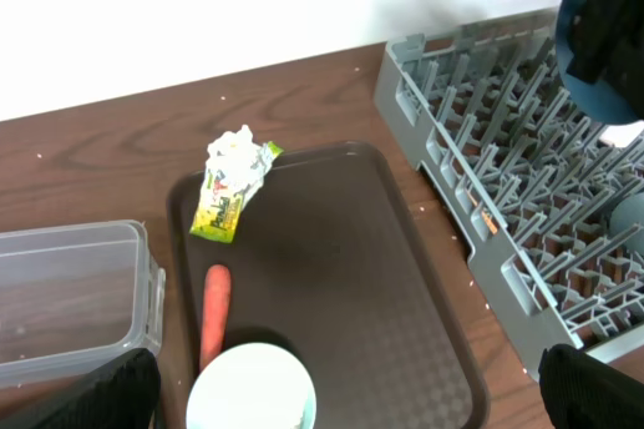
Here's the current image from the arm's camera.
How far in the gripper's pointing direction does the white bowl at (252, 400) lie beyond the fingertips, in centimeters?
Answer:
21.9 centimeters in the pointing direction.
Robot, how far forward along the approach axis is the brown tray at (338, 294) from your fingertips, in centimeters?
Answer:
Roughly 33.2 centimeters.
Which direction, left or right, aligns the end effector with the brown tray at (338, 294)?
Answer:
Pretty sure it's left.
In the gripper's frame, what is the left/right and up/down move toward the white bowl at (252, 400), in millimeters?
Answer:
The gripper should go 100 millimeters left and 270 millimeters down.
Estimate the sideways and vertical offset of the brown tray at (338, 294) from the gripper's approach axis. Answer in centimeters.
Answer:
It's 1.5 centimeters left and 21.9 centimeters down.
